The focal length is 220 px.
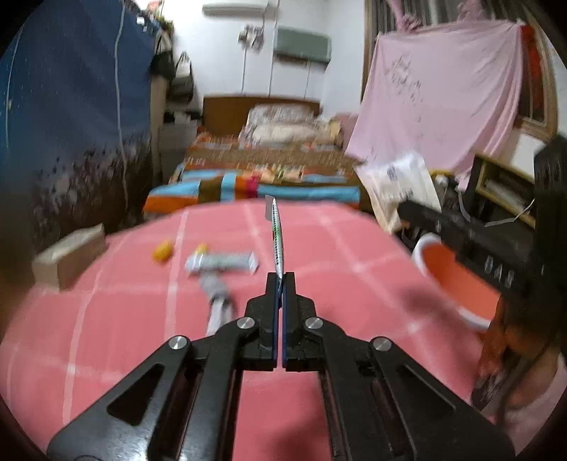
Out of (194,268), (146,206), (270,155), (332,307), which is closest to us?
(332,307)

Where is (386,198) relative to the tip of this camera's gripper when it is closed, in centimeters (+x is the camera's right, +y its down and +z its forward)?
(8.6, -5.7, 2.8)

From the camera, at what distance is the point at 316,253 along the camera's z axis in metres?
0.260

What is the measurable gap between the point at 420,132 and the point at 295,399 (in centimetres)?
157.6

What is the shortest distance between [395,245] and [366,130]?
5.618ft

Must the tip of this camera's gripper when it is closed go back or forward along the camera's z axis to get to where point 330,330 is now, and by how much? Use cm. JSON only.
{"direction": "back", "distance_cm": 5.8}

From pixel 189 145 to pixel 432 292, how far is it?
2232 mm

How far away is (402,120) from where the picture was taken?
1.275 metres

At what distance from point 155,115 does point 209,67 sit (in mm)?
943

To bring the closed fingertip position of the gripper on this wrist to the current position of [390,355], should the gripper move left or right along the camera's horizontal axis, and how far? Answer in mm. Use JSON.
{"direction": "right", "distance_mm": 36}

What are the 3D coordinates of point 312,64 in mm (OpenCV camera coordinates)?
(409, -2058, 2202)

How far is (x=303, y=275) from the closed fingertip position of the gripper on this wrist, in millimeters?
98

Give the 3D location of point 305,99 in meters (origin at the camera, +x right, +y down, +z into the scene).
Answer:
(0.318, -1.589, 2.397)

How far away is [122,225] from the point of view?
1036 millimetres

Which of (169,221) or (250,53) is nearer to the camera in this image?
(169,221)

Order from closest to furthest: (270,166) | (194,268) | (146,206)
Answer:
(194,268) → (146,206) → (270,166)

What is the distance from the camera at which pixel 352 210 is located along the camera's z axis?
31.71 inches

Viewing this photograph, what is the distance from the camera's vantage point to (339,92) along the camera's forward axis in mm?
2074

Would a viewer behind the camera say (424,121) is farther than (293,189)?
Yes

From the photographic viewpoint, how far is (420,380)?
44 millimetres

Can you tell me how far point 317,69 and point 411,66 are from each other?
60.95 inches

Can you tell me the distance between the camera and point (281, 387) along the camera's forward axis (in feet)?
0.397

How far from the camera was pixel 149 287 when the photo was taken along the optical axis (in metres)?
0.189

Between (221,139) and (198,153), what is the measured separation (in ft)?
2.386

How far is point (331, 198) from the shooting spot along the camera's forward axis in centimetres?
78.0

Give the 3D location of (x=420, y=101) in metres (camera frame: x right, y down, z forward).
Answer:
(0.960, -0.850, 1.082)

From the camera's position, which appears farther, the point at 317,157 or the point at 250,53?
the point at 250,53
